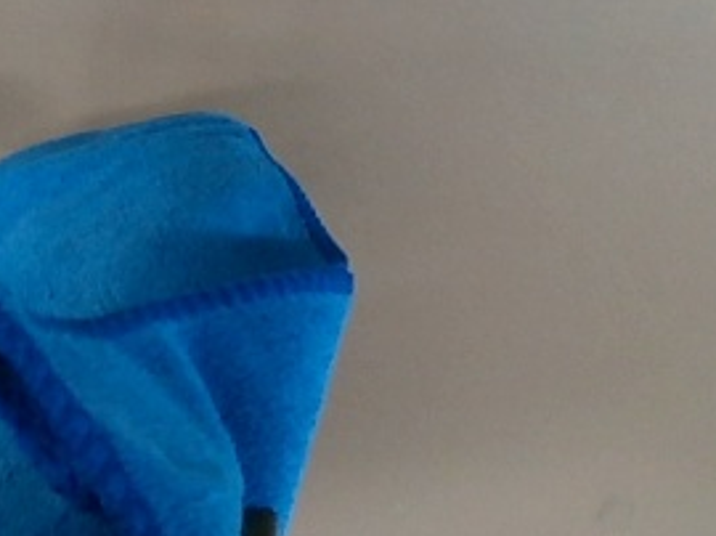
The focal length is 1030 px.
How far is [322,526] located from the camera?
22.05 inches

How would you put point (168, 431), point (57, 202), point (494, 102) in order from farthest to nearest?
point (494, 102)
point (57, 202)
point (168, 431)

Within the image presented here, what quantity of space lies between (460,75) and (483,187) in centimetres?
6.0

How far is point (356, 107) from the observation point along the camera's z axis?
466mm

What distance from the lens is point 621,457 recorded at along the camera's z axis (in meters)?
0.628

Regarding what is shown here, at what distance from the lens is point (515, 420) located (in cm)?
58.3

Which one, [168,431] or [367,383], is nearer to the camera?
[168,431]

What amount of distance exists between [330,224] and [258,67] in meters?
0.086

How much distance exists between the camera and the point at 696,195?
566mm

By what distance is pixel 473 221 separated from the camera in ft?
1.696

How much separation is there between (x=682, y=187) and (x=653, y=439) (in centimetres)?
16.2

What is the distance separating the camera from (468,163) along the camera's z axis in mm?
501

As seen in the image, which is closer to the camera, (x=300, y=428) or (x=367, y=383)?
(x=300, y=428)

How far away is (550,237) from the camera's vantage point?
54.0 cm

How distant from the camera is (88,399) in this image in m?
0.142

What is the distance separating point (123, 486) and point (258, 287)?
0.062m

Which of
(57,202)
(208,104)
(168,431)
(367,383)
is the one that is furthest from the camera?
(367,383)

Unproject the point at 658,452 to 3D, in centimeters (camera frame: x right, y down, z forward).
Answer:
(18.0, 11.0, 63.9)

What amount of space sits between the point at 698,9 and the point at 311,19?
20.5 centimetres

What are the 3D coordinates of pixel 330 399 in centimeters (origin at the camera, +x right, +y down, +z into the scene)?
(-1.5, 6.6, 52.5)

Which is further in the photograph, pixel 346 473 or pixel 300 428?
pixel 346 473

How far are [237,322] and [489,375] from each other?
0.389m

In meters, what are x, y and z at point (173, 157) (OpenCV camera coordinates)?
(-0.045, -0.027, 0.245)
